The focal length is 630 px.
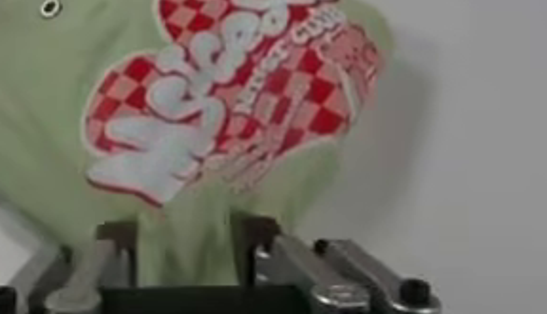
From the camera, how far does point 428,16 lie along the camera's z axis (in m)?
0.39

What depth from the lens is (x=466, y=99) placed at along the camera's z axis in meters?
0.33

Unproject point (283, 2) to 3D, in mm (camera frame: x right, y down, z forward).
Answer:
(5, -80, 328)

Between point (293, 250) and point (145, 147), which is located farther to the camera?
point (145, 147)

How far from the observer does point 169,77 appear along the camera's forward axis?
0.31 m

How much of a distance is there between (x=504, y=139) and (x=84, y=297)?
221mm

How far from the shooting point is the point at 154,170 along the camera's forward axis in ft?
0.92

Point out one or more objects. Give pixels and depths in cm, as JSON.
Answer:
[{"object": "cloth", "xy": [111, 78], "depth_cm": 31.0}]

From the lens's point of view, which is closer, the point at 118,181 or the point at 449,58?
the point at 118,181

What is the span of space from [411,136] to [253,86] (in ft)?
0.26

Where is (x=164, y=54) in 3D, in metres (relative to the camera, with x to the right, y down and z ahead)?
(-0.056, -0.052, 0.316)

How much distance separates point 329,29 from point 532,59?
0.12m

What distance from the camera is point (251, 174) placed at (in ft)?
0.91

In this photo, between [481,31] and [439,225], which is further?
[481,31]

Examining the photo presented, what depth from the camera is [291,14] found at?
0.32 m

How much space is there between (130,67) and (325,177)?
11.3 cm

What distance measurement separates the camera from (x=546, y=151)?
307 mm

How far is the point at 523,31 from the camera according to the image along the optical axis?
368 mm
